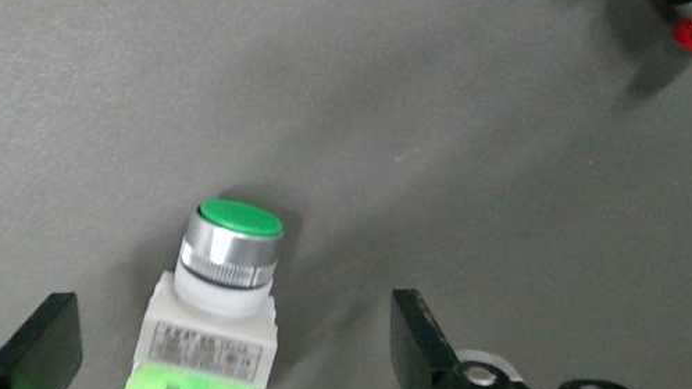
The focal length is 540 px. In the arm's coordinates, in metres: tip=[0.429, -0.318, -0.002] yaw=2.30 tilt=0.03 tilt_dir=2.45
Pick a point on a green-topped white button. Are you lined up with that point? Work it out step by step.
Green-topped white button: pixel (213, 325)
Going straight down, the gripper lands at: (237, 327)
Error right in the picture ≈ -0.005 m
Error up in the picture ≈ 0.009 m
Picture right, in the arm's axes = (cos(yaw), sin(yaw)) = (cos(2.30), sin(2.30)) = (-0.666, 0.746)
Picture up, in the arm's axes = (-sin(yaw), cos(yaw)) = (-0.746, -0.666)
Move = error right × picture right + error up × picture up = -0.005 × (-0.666, 0.746) + 0.009 × (-0.746, -0.666) = (-0.003, -0.010) m
Goal = tip + move = (0.429, -0.318) + (-0.003, -0.010) = (0.426, -0.328) m
Length of the move = √((-0.003)² + (-0.010)²) = 0.010 m
Lined up (within 0.02 m)? 0.010 < 0.02, so yes
